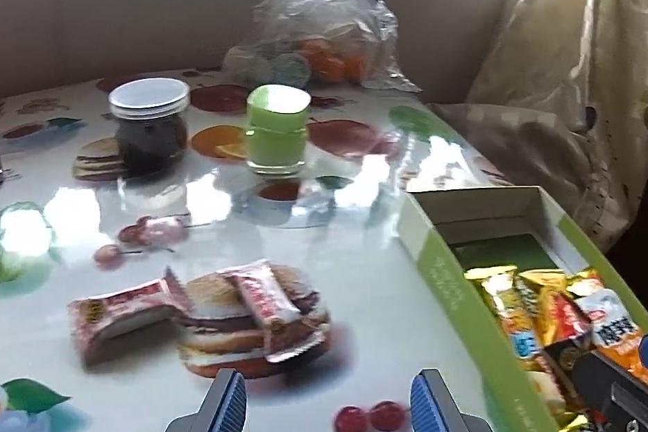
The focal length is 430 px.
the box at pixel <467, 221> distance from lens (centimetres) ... 34
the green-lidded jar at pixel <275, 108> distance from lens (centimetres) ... 32
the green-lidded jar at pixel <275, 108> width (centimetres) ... 5
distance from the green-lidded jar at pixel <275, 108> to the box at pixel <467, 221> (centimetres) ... 18
